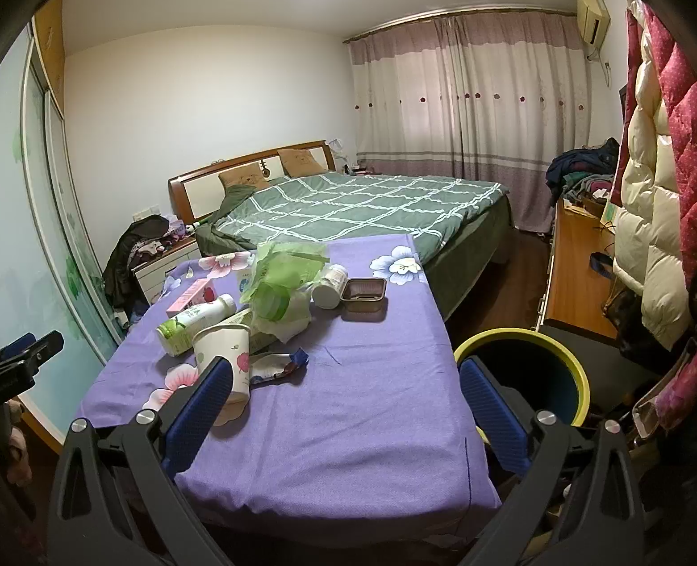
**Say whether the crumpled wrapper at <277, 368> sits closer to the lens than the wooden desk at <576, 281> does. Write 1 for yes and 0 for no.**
1

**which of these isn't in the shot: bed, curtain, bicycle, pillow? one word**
Bicycle

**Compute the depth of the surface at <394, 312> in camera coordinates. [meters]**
Its depth is about 0.423m.

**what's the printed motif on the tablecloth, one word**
Flowers

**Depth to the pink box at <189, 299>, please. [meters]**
Its depth is about 0.447m.

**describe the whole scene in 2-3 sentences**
A bedroom seen from behind two gripper fingers with blue pads, with a purple-covered table in front holding a paper cup, bottles, a green plastic bag and other litter. A dark bin with a yellow rim stands to the right of the table. Behind are a bed with a green and white cover, closed curtains, and clothes piled or hanging at the sides.

